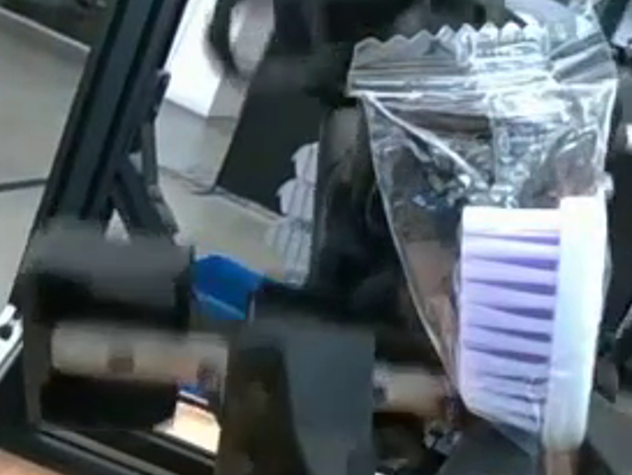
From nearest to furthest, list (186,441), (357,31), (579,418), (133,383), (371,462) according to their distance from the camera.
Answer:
(579,418) < (371,462) < (133,383) < (357,31) < (186,441)

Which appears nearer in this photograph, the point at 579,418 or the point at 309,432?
the point at 579,418

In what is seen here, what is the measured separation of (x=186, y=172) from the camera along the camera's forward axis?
486.6 cm

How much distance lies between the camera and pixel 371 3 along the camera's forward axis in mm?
221

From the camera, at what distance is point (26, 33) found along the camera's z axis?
5987 millimetres

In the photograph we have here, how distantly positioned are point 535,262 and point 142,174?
1.528 ft

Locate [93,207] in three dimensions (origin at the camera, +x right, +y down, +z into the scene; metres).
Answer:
(-0.143, -0.019, 0.538)

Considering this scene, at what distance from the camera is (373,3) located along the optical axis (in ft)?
0.723

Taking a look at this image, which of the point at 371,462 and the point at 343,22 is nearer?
the point at 371,462

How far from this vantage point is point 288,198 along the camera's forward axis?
9.398 ft

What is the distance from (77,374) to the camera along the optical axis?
0.638 ft

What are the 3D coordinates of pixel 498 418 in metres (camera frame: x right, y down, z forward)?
(0.022, 0.022, 0.086)

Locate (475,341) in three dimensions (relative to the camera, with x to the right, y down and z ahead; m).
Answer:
(0.020, 0.013, 0.089)

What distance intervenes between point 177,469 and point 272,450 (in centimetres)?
45.2

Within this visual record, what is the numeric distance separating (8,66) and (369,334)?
6054 millimetres

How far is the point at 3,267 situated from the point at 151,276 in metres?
2.951

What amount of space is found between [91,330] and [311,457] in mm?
66

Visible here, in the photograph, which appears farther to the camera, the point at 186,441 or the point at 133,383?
the point at 186,441

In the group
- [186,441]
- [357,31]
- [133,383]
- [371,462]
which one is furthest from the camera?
[186,441]

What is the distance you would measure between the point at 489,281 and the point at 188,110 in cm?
517.5

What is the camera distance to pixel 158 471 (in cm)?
58.7

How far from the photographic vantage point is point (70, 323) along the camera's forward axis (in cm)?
19.0

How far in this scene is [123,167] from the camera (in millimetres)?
529
